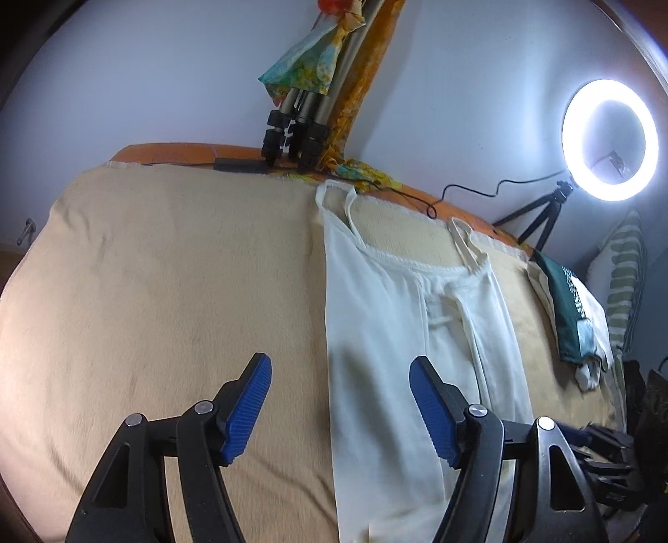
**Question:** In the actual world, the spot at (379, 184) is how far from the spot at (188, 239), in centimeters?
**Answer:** 28.9

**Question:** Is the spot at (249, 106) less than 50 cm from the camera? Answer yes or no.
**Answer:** yes

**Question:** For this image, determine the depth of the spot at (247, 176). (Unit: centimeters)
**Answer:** 26.8

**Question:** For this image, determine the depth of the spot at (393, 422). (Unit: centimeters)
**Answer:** 15.7

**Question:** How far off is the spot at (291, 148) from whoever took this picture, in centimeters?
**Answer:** 31.4

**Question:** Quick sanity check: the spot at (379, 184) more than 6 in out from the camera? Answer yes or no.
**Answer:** yes

